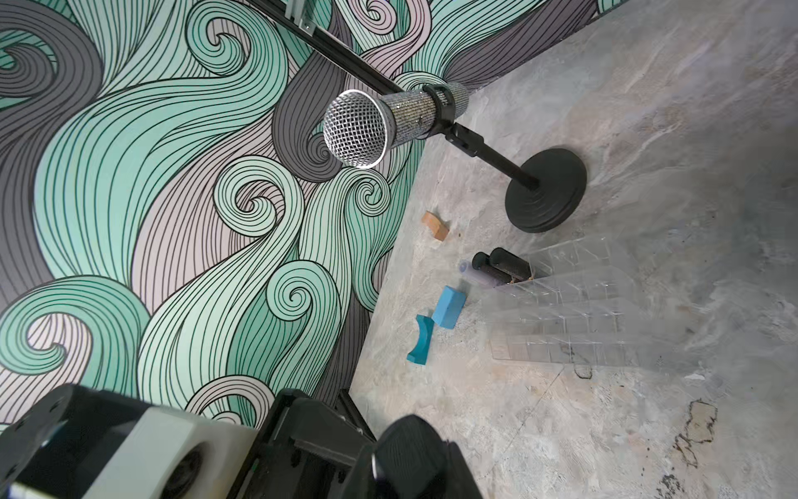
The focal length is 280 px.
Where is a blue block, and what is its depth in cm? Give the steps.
Pixel: (453, 298)
Endpoints: (440, 326), (456, 290)
Span in the image = √((456 − 440)² + (326 − 290)²) = 39 px
Actual span ≈ 5.8 cm
Depth = focal length × actual span / span in the image = 280 × 5.8 / 39 = 41.6 cm
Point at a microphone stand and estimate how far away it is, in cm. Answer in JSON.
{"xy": [547, 186], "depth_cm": 34.7}
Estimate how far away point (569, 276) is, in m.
0.307
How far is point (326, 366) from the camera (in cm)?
66.5
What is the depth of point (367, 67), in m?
0.602
